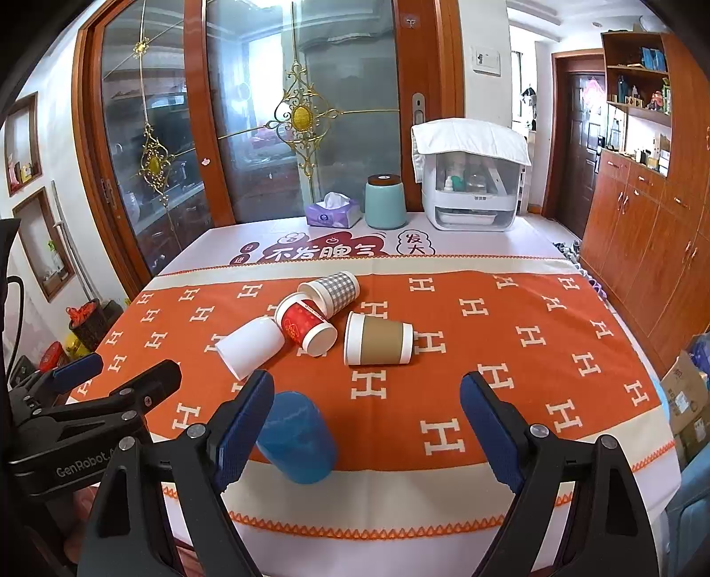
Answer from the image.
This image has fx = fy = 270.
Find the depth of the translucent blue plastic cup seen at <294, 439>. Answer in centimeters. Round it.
20 cm
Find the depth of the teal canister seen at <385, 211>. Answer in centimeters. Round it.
70 cm
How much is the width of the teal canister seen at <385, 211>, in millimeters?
109 mm
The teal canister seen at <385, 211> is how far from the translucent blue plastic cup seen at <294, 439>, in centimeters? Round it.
63 cm
